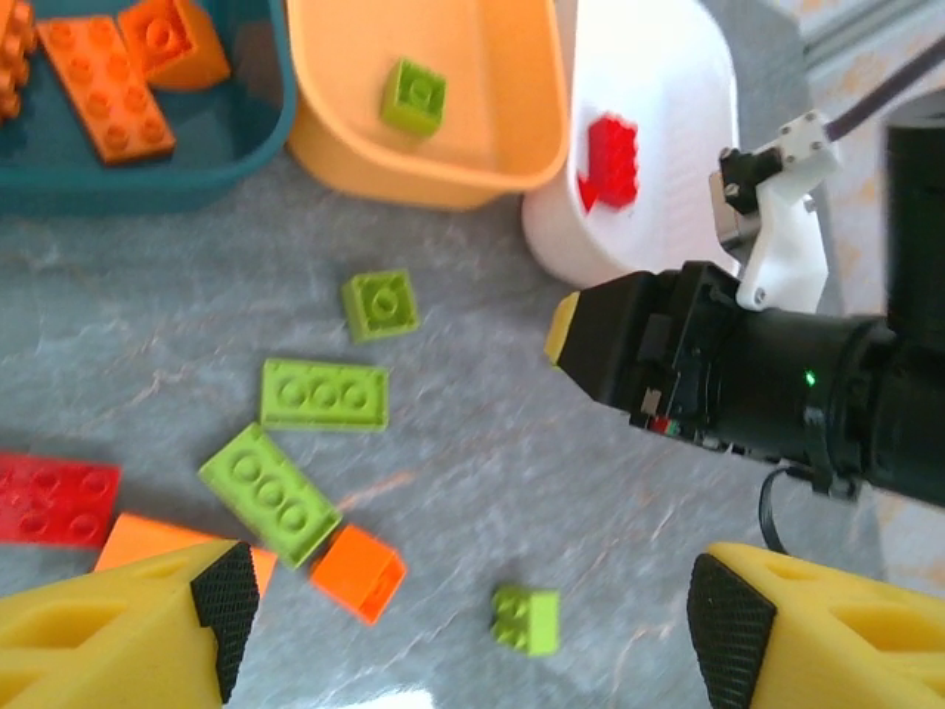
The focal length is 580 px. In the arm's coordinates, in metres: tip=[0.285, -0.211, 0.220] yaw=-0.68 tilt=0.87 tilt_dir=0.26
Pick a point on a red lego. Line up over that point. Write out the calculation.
Red lego: pixel (53, 501)
Where the gripper would land: (217, 515)
Offset right in the picture: about -0.063 m
Offset up in the picture: about 0.008 m
Picture right, in the arm's axes = (cos(yaw), sin(yaw)) = (cos(-0.68), sin(-0.68)) = (0.778, -0.629)
Picture up, in the arm's axes = (-sin(yaw), cos(yaw)) = (0.629, 0.778)
Move = offset right * picture right + offset up * picture up = -0.063 * (0.778, -0.629) + 0.008 * (0.629, 0.778) = (-0.044, 0.046) m
Goal = tip + move = (0.285, -0.211) + (-0.044, 0.046) = (0.241, -0.165) m
Length of the move = sqrt((-0.044)^2 + 0.046^2) = 0.064 m
Lined up already (within 0.02 m)? 0.064 >= 0.02, so no
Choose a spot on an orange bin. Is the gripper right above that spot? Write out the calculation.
Orange bin: pixel (499, 141)
Where the gripper would land: (217, 515)
Offset right in the picture: about 0.151 m
Offset up in the picture: about 0.231 m
Picture right, in the arm's axes = (cos(yaw), sin(yaw)) = (cos(-0.68), sin(-0.68)) = (0.778, -0.629)
Picture up, in the arm's axes = (-sin(yaw), cos(yaw)) = (0.629, 0.778)
Move = offset right * picture right + offset up * picture up = 0.151 * (0.778, -0.629) + 0.231 * (0.629, 0.778) = (0.263, 0.085) m
Goal = tip + move = (0.285, -0.211) + (0.263, 0.085) = (0.548, -0.126) m
Length of the move = sqrt(0.263^2 + 0.085^2) = 0.276 m
Lined up (within 0.02 m)? 0.276 >= 0.02, so no
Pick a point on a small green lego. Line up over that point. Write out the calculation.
Small green lego: pixel (415, 92)
Where the gripper would land: (217, 515)
Offset right in the picture: about 0.086 m
Offset up in the picture: about 0.238 m
Picture right, in the arm's axes = (cos(yaw), sin(yaw)) = (cos(-0.68), sin(-0.68)) = (0.778, -0.629)
Picture up, in the arm's axes = (-sin(yaw), cos(yaw)) = (0.629, 0.778)
Move = offset right * picture right + offset up * picture up = 0.086 * (0.778, -0.629) + 0.238 * (0.629, 0.778) = (0.217, 0.131) m
Goal = tip + move = (0.285, -0.211) + (0.217, 0.131) = (0.502, -0.080) m
Length of the move = sqrt(0.217^2 + 0.131^2) = 0.253 m
Lined up already (within 0.02 m)? 0.253 >= 0.02, so no
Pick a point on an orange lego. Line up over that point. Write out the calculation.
Orange lego: pixel (115, 107)
Where the gripper would land: (217, 515)
Offset right in the picture: about -0.060 m
Offset up in the picture: about 0.181 m
Picture right, in the arm's axes = (cos(yaw), sin(yaw)) = (cos(-0.68), sin(-0.68)) = (0.778, -0.629)
Picture up, in the arm's axes = (-sin(yaw), cos(yaw)) = (0.629, 0.778)
Move = offset right * picture right + offset up * picture up = -0.060 * (0.778, -0.629) + 0.181 * (0.629, 0.778) = (0.067, 0.179) m
Goal = tip + move = (0.285, -0.211) + (0.067, 0.179) = (0.352, -0.032) m
Length of the move = sqrt(0.067^2 + 0.179^2) = 0.191 m
Lined up already (within 0.02 m)? 0.191 >= 0.02, so no
